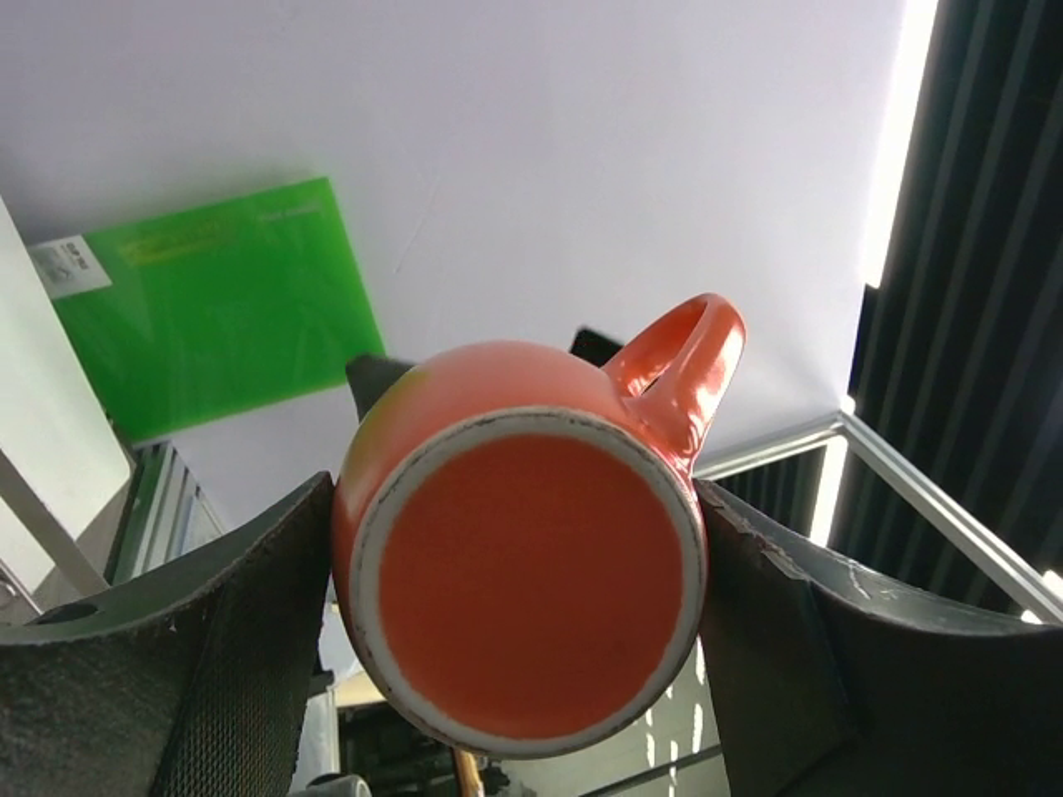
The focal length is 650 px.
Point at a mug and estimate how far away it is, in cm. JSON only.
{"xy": [522, 555], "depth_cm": 10.2}
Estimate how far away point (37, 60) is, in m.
0.514
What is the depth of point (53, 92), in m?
0.528
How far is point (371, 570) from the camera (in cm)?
10.0
